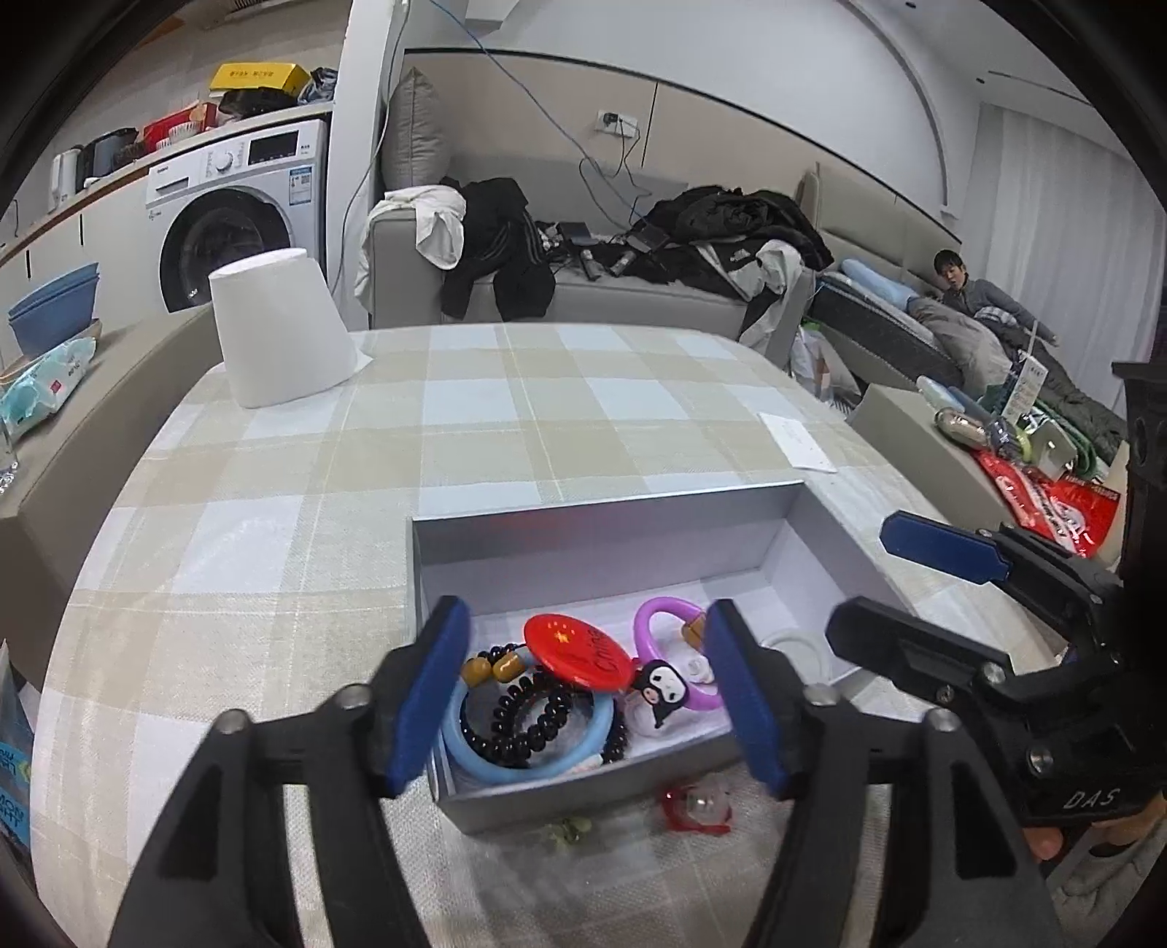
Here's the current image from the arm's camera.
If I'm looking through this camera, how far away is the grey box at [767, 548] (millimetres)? I'd estimate 229 mm.
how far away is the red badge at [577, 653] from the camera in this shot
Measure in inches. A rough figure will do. It's 6 in away.
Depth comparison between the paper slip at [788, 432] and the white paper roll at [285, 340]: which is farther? The paper slip is further.
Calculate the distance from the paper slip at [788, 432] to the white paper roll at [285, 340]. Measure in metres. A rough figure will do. Just about 0.45 m.
